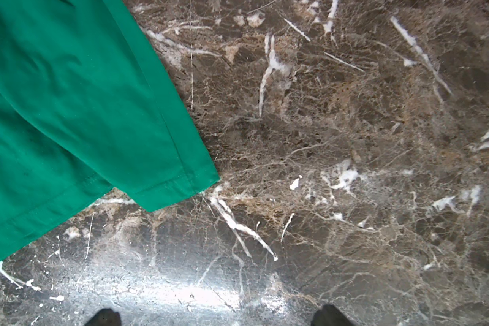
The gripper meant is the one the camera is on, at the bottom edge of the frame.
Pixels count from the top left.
The Euclidean distance from the gripper fingertips to the green cloth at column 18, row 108 is twenty-six centimetres.
